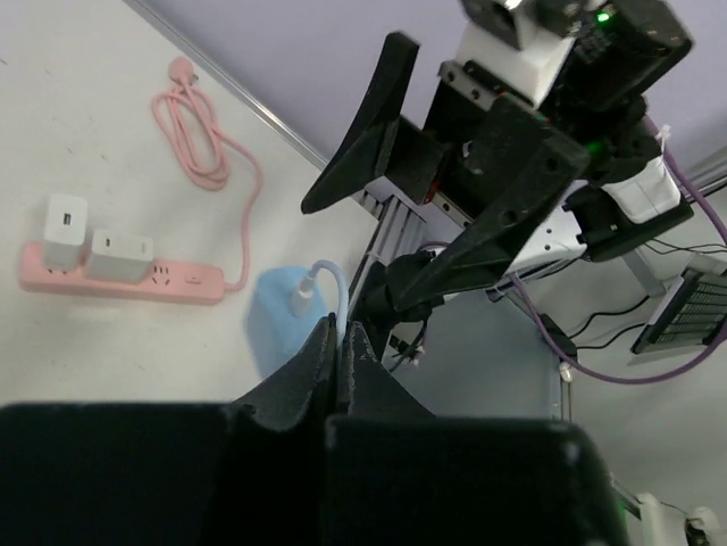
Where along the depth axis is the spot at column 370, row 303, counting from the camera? 26.6 inches
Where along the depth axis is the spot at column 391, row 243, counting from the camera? 32.8 inches
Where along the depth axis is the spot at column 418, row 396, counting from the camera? 27.8 inches
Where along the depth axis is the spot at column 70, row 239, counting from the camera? 16.0 inches
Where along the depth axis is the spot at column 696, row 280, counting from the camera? 24.1 inches
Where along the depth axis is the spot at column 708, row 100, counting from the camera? 25.5 inches
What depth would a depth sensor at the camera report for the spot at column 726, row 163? 26.1 inches
